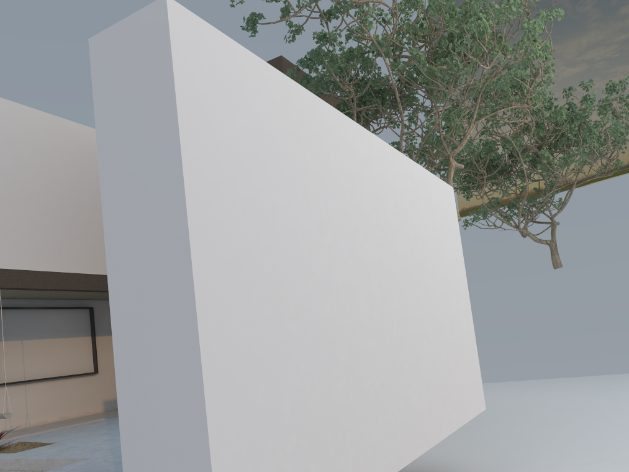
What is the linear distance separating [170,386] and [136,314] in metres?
0.34

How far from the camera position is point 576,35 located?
59.8ft

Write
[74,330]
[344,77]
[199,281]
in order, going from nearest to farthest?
1. [199,281]
2. [344,77]
3. [74,330]

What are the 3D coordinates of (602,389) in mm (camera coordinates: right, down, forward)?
(5565, 2948, 10343)

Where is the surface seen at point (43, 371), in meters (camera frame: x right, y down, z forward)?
(-4.76, 2.37, 9.44)

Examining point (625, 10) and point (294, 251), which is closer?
point (294, 251)

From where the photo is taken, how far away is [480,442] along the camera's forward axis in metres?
6.88

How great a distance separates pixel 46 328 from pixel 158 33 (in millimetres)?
8784

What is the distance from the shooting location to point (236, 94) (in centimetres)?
266

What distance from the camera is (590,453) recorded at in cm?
571

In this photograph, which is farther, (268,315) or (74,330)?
(74,330)

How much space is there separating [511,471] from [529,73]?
6327 millimetres

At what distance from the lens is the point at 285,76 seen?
10.2 ft

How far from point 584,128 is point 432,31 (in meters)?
6.25

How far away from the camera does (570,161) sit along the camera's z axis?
12.6m

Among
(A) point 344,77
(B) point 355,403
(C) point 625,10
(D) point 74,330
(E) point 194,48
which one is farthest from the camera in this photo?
(C) point 625,10

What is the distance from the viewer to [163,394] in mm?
2142

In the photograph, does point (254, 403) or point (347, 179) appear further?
point (347, 179)

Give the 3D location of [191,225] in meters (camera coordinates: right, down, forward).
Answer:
(-0.49, -0.04, 2.18)

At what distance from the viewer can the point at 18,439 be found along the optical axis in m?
6.81

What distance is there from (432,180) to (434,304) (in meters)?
1.29

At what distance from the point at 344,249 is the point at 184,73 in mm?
1441

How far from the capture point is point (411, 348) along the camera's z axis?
4.00 meters
